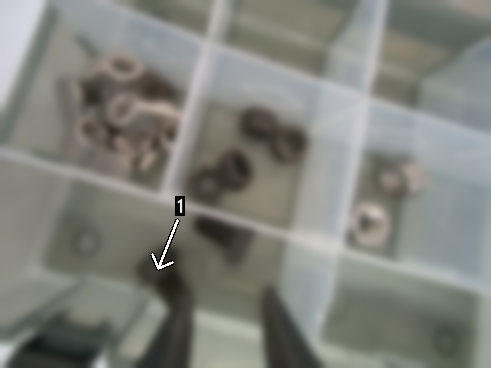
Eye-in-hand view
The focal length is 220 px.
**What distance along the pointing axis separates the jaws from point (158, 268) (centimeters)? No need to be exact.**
2 centimetres ahead.

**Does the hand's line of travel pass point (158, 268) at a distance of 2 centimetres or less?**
No.

